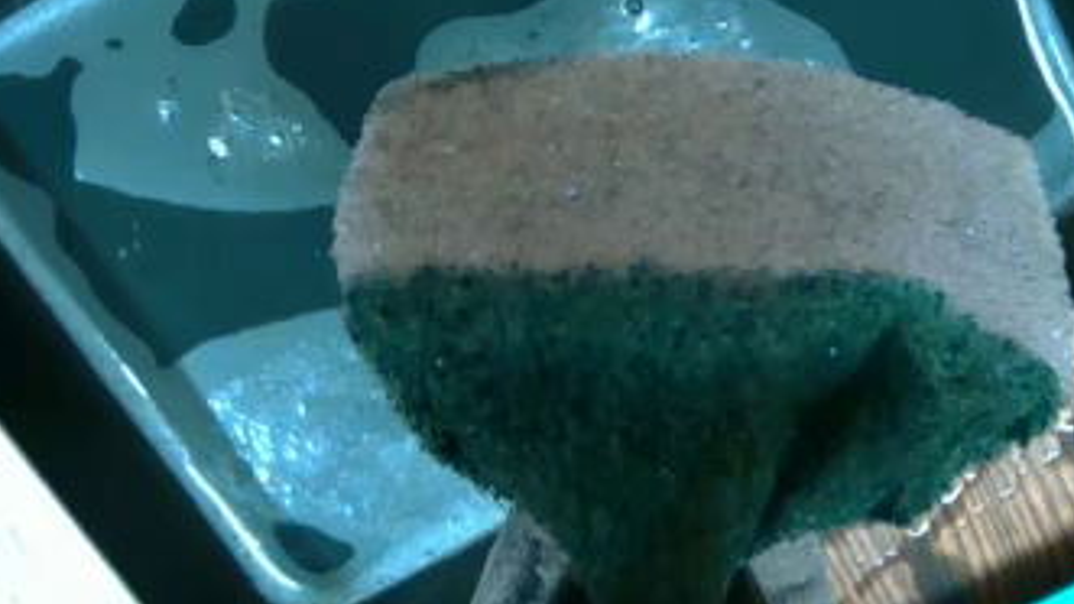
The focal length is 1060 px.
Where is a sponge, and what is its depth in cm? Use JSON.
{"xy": [702, 277], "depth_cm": 6.9}
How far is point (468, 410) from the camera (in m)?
0.073
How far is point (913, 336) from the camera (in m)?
0.073
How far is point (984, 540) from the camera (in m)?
0.307
